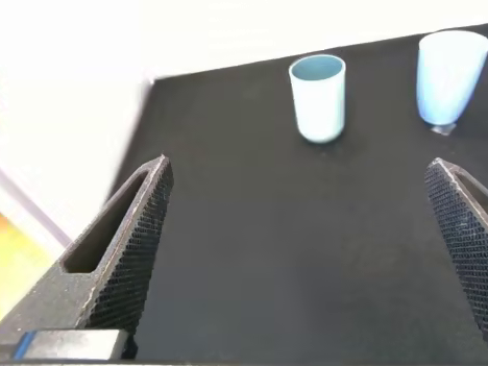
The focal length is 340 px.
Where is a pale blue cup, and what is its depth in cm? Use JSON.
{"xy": [454, 50], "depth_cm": 43.0}
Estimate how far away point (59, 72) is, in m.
0.446
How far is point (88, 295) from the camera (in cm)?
7.2
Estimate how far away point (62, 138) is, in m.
0.431
